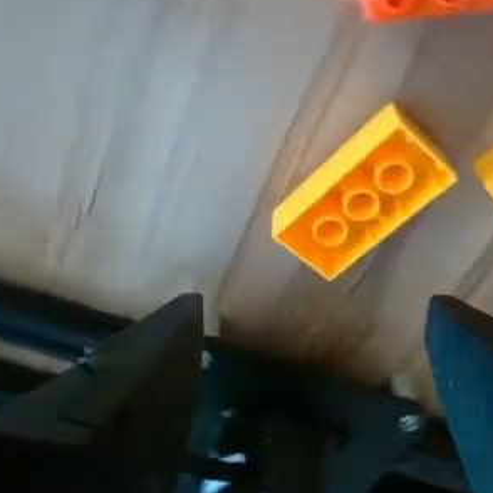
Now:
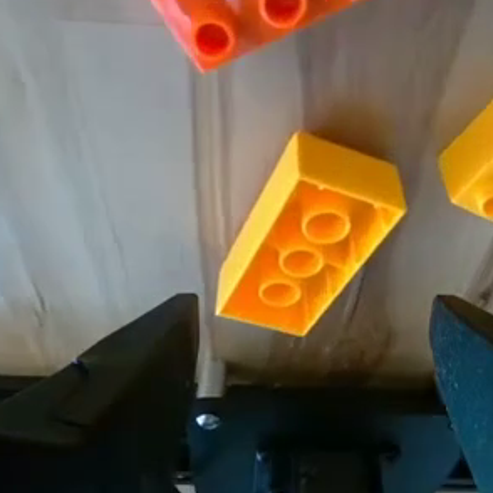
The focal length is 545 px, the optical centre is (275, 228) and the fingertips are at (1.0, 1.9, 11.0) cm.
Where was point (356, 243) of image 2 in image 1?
[404, 202]
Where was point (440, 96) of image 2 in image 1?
[489, 116]
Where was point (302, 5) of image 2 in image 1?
out of view
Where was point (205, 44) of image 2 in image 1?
out of view
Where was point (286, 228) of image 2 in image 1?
[362, 170]
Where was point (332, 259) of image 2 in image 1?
[382, 210]
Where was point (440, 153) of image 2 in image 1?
[475, 159]
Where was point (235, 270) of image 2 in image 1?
[301, 202]
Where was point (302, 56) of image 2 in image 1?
[418, 48]
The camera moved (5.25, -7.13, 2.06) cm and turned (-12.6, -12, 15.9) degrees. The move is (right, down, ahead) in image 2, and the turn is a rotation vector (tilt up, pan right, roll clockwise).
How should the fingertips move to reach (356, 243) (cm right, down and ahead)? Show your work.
Same point in image 1: (404, 202)
Lens distortion: small
Corrected for the turn = (404, 202) rotated by (12.6, 12, -15.9) degrees = (509, 16)
Parallax in y = 16 - 243 = -227 px
Pixels from centre = 16 - 228 = -212 px
Depth = (focal length · move down - pixels from centre · move ahead) / parallax = (545 · (-7.13) - (-212) · 2.06) / (-227) = (-3885.85 - (-436.72)) / (-227) = -3449.13 / (-227) = 15.2 cm
Right of the camera = (x - centre x) · depth / focal length = (356 - 275) · 15.2 / 545 = 2.3 cm
Down from the camera = (y - centre y) · depth / focal length = (243 - 228) · 15.2 / 545 = 0.4 cm
Offset = (right, down, depth) - fingertips = (2.3, 0.4, 15.2) - (1.0, 1.9, 11.0) = (1.3, -1.5, 4.2) cm
Is that point where the fingertips would close? no
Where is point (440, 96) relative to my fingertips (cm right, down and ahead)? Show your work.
Same point in image 1: (489, 116)
Lens distortion: small
Corrected for the turn = (489, 116) rotated by (12.6, 12, -15.9) degrees = (594, -124)
Parallax in y = -124 - 96 = -220 px
Pixels from centre = -124 - 228 = -352 px
Depth = (focal length · move down - pixels from centre · move ahead) / parallax = (545 · (-7.13) - (-352) · 2.06) / (-220) = (-3885.85 - (-725.12)) / (-220) = -3160.73 / (-220) = 14.4 cm
Right of the camera = (x - centre x) · depth / focal length = (440 - 275) · 14.4 / 545 = 4.4 cm
Down from the camera = (y - centre y) · depth / focal length = (96 - 228) · 14.4 / 545 = -3.5 cm
Offset = (right, down, depth) - fingertips = (4.4, -3.5, 14.4) - (1.0, 1.9, 11.0) = (3.4, -5.4, 3.4) cm
Is that point where the fingertips would close? no
